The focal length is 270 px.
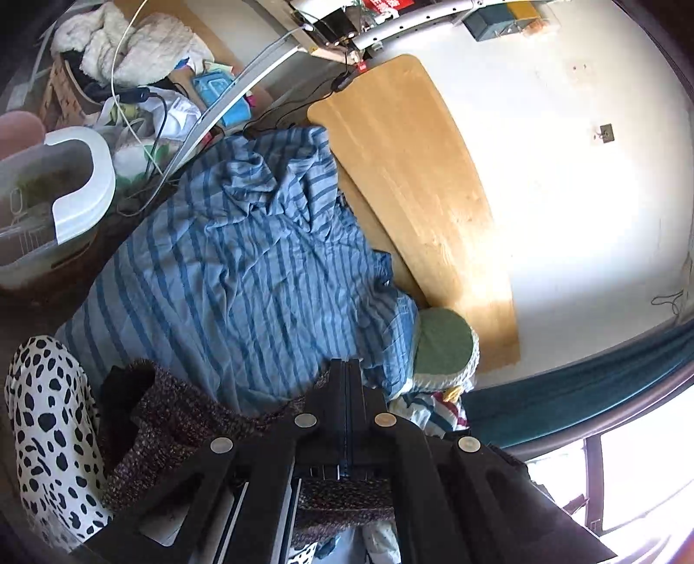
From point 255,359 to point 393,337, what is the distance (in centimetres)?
44.9

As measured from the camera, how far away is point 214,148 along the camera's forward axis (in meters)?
0.471

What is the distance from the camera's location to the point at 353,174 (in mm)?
727

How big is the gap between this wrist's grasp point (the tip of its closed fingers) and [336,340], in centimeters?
55.0

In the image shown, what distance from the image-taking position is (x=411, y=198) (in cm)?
76.7

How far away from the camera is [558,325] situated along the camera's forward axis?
112.3cm

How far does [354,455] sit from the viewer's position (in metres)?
0.070

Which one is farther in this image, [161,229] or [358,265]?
[358,265]

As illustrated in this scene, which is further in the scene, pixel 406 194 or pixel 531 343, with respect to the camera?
pixel 531 343

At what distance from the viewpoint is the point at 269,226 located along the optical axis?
52.7 centimetres

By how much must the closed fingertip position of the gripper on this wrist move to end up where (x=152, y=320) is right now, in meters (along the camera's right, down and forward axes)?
(-0.266, -0.002, 0.168)

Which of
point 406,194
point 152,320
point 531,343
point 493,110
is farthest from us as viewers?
point 531,343

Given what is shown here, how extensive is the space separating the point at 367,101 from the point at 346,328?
2.034 feet

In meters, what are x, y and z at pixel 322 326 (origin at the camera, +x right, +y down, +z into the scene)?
(-0.056, 0.071, 0.635)

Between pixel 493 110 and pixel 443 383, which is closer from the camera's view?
pixel 493 110

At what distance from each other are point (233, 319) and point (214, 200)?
22.8 centimetres

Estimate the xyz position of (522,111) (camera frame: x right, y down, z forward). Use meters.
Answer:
(0.496, -0.519, 0.488)

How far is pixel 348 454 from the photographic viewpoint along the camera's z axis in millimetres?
70

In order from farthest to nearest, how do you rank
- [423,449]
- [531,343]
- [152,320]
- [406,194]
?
[531,343] > [406,194] > [152,320] > [423,449]

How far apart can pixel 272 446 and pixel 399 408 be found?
0.829 m

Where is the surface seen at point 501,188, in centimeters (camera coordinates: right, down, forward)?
(49.2, -34.1, 68.8)

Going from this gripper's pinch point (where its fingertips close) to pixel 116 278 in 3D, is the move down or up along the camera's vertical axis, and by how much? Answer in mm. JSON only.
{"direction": "up", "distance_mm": 61}

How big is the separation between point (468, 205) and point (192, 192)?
30.05 inches

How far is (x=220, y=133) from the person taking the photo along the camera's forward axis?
528 millimetres

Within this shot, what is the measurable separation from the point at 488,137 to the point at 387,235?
1.546 ft

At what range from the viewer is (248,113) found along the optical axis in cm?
60.4

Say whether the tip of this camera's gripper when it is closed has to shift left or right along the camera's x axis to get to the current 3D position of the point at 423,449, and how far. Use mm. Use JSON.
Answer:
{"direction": "right", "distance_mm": 22}
